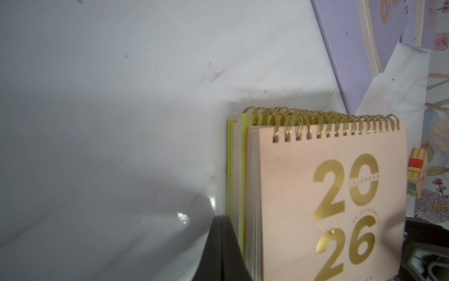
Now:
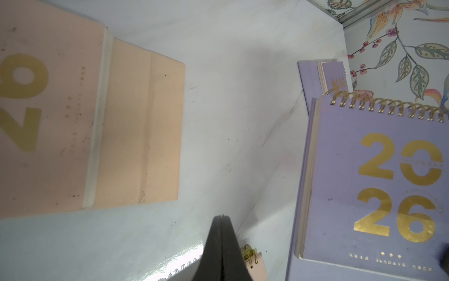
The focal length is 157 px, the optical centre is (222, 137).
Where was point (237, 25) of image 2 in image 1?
out of view
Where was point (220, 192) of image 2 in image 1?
[325, 29]
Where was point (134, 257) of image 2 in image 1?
[239, 31]
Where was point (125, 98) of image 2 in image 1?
out of view
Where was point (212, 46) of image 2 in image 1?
out of view
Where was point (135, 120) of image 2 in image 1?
out of view
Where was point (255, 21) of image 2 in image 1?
out of view
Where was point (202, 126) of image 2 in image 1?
out of view
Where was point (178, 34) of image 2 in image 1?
out of view
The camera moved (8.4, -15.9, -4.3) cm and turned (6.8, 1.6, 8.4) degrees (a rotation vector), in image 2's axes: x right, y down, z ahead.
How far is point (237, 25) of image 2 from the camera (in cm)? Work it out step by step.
Same point in image 1: out of view, so can't triangulate
Depth by eye ≈ 25.4 cm
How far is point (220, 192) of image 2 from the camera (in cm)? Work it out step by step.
Same point in image 1: (325, 29)
Lens distortion: small, but non-square pixels can throw off triangulation
Depth by eye ≈ 20.7 cm
